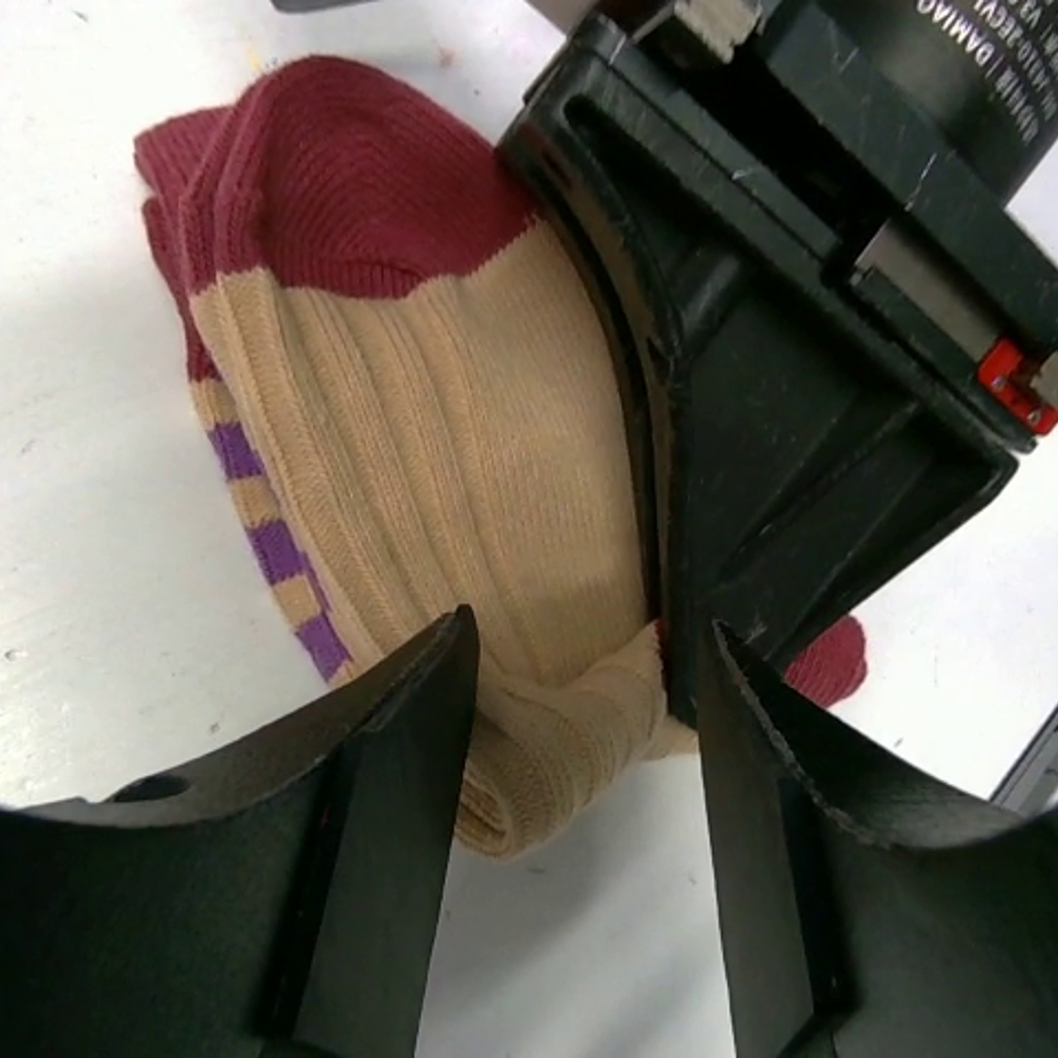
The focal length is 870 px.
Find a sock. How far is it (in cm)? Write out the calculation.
Position in the image: (397, 362)
Edges: (274, 73), (580, 808)
Apparent size = √((580 − 274)² + (808 − 73)²) = 796 px
True size ≈ 14.3 cm
Depth = focal length × true size / apparent size = 870 × 14.3 / 796 = 15.6 cm
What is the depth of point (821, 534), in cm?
15.7
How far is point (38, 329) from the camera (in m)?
0.159
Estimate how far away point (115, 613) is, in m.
0.154
